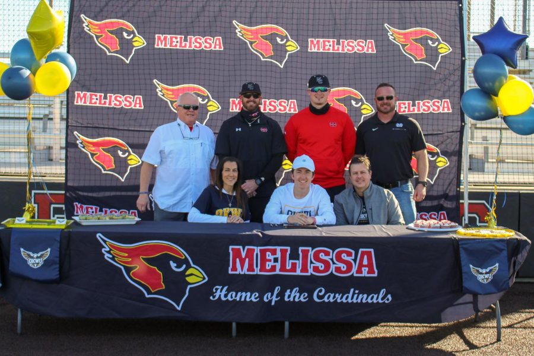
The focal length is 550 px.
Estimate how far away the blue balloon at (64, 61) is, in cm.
443.4
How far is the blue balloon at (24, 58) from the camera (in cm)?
435.9
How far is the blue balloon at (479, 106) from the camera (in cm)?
428.5
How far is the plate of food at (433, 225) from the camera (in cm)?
384.2
